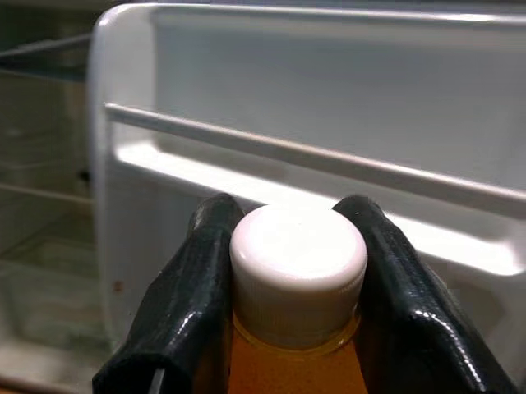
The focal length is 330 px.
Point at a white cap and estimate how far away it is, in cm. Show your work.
Location: (298, 258)
Edge pixels: (293, 349), (301, 208)
Size in pixels = √((301 - 293)² + (349 - 208)²) = 141 px
Real size ≈ 3.0 cm
Distance = focal length × real size / size in pixels = 330 × 3.0 / 141 = 7.0 cm
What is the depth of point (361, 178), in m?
0.206
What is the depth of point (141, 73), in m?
0.297
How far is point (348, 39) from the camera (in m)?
0.227
